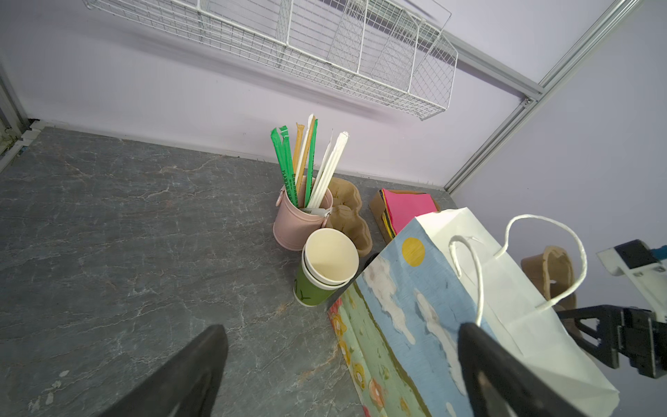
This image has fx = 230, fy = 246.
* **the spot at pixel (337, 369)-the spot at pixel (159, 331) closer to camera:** The spot at pixel (159, 331).
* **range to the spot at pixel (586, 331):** 355 mm.
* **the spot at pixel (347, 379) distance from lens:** 378 mm.
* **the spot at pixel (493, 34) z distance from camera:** 557 mm.
